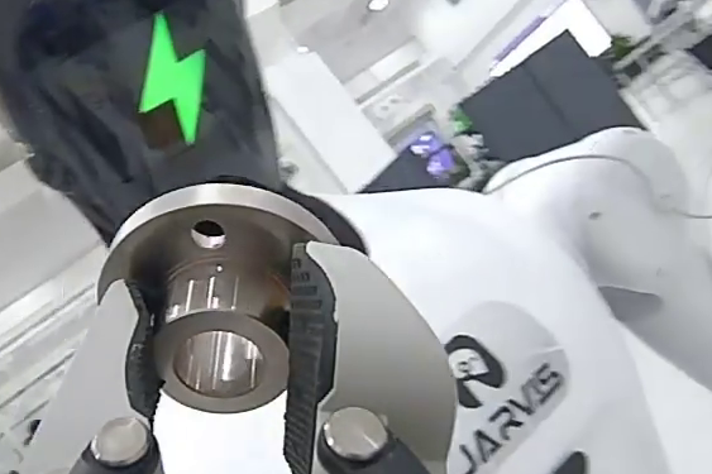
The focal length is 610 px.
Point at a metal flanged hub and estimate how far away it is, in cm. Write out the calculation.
Location: (209, 250)
Endpoints: (171, 395), (242, 184)
Span in the image = sqrt((242 - 171)^2 + (395 - 184)^2) = 223 px
Physical span: about 4.8 cm
Depth = focal length * physical span / span in the image = 610 * 4.8 / 223 = 13.1 cm
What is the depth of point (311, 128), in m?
4.711
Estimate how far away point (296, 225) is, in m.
0.131
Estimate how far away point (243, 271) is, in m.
0.134
